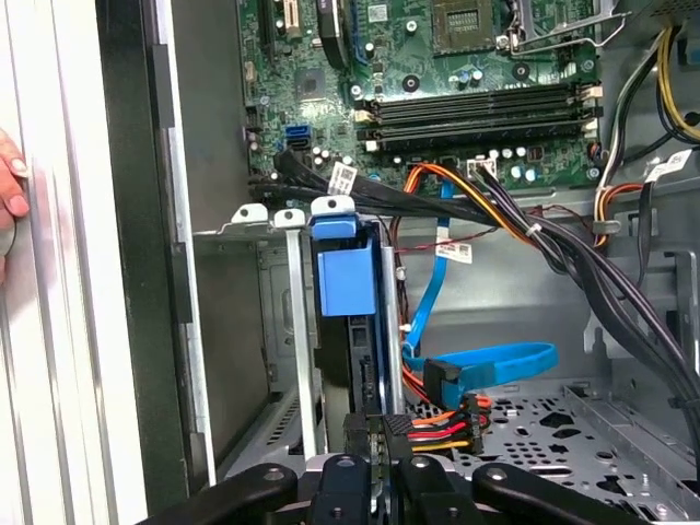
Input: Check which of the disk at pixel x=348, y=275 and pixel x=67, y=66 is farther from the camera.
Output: pixel x=67, y=66
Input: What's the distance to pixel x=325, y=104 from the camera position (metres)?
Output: 0.31 metres
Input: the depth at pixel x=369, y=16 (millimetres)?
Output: 304 millimetres
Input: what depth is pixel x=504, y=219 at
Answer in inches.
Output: 10 inches
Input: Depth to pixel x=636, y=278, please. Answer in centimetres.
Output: 23 centimetres
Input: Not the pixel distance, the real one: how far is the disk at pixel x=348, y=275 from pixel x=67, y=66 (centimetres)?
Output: 33 centimetres
